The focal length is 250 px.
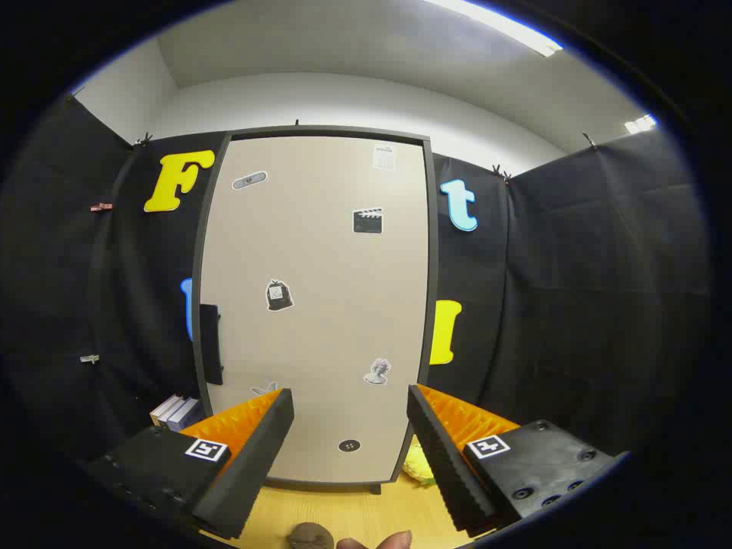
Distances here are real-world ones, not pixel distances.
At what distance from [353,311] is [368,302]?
27 millimetres

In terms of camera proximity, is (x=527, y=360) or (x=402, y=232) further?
(x=527, y=360)

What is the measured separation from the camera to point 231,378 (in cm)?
32.8

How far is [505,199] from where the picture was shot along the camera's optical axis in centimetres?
98.0

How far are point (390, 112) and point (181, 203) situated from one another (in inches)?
40.95

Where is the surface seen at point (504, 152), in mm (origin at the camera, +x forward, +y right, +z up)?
(1121, 812, 813)

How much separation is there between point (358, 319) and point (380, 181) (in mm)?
243

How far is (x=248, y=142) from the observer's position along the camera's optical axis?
1.147 feet

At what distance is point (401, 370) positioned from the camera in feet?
1.177

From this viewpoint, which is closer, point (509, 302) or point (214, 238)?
point (214, 238)

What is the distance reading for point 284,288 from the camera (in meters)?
0.345

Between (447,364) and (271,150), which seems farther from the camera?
(447,364)

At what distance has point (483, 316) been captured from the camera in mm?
1007

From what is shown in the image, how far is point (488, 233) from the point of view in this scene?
1.028 meters

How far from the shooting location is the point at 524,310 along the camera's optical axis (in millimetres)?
845

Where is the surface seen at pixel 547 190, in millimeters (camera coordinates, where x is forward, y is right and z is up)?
(751, 730, 394)

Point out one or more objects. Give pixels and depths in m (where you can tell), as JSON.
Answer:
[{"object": "shoe cabinet", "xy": [313, 305], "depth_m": 0.348}, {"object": "dark handle", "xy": [210, 343], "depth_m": 0.324}, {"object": "wooden floor", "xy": [345, 511]}]

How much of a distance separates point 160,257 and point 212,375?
25.03 inches
